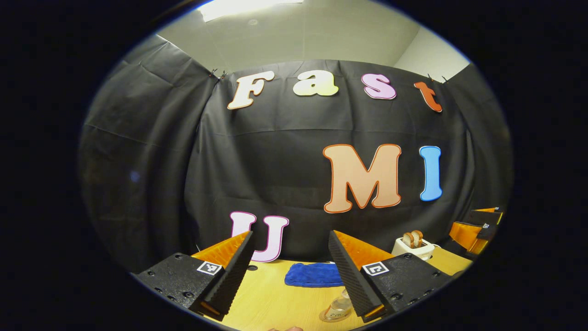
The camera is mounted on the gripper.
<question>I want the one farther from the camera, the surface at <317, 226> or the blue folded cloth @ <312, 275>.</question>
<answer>The surface at <317, 226></answer>
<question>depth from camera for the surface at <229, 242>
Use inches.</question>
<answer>About 4.4 in</answer>
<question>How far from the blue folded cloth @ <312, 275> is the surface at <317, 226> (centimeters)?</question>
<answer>About 22.9 cm</answer>
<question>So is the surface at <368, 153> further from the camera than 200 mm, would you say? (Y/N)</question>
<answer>Y</answer>
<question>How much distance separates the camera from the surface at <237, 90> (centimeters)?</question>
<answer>About 81.1 cm</answer>
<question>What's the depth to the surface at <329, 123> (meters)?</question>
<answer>About 0.597 m</answer>
